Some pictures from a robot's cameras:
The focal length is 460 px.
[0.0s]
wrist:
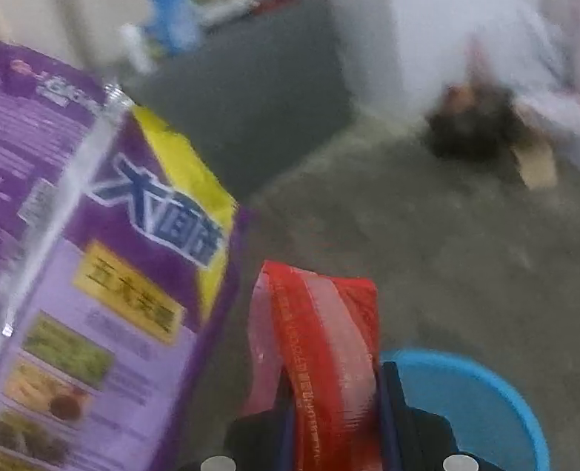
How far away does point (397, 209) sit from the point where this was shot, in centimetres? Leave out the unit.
90.2

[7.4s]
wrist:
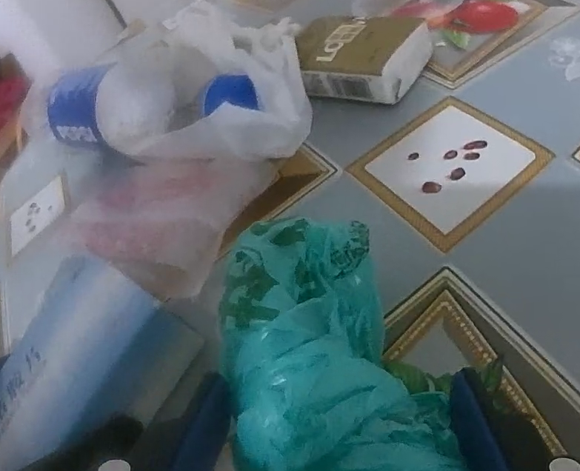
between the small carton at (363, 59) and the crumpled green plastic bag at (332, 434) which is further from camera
small carton

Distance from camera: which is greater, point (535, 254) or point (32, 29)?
point (32, 29)

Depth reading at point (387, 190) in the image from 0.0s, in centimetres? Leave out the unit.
96.1

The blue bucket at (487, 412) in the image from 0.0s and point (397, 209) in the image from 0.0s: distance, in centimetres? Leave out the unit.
56.3

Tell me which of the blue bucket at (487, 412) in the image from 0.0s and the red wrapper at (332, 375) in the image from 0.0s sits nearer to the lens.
red wrapper

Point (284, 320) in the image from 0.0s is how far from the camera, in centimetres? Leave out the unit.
11.4

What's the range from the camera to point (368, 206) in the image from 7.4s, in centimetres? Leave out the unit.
18.7

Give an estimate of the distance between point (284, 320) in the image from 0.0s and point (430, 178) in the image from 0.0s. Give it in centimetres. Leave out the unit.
91.4

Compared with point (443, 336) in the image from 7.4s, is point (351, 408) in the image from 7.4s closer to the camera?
yes

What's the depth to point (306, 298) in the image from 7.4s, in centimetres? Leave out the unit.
12.0

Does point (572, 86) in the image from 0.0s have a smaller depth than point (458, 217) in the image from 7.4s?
no

